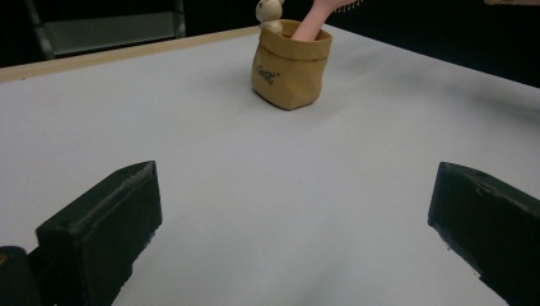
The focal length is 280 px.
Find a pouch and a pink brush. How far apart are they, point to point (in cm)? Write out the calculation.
Pouch: pixel (289, 60), depth ~ 27.5 cm
Pink brush: pixel (306, 27), depth ~ 29.1 cm
Difference in the image plane ~ 4.5 cm
Depth difference = 29.1 - 27.5 = 1.6 cm
Distance = sqrt(difference in the image plane**2 + depth difference**2) = sqrt(4.5**2 + 1.6**2) = 4.8 cm
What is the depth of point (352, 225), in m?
0.198
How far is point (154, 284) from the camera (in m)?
0.148
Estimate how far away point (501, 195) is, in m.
0.065
